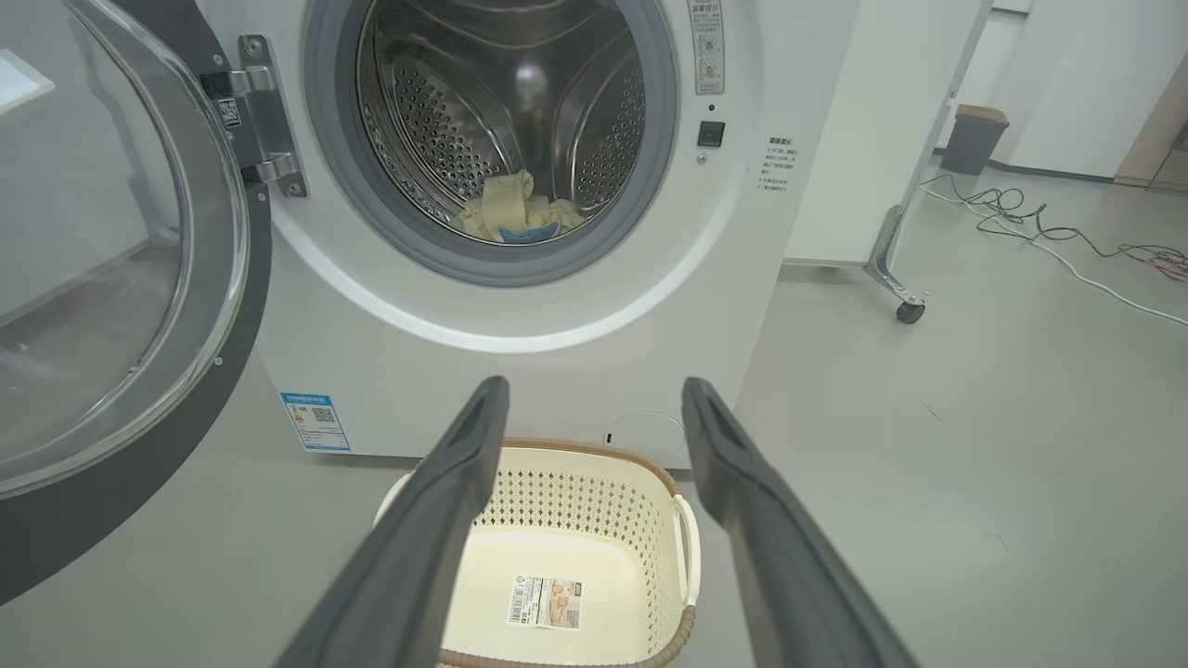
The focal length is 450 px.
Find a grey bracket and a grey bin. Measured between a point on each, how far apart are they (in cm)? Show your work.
Grey bracket: at (253, 82), depth ≈ 36.4 cm
Grey bin: at (979, 126), depth ≈ 259.9 cm
Offset in the image plane ≈ 277.7 cm
Depth offset = 259.9 - 36.4 = 223.5 cm
Straight-line distance = √(offset in the image plane² + depth offset²) = √(277.7² + 223.5²) = 356.5 cm
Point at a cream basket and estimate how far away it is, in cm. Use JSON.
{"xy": [587, 520], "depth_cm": 56.1}
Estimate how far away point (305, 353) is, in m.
0.529
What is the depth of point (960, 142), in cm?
269.2
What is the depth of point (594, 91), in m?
0.657
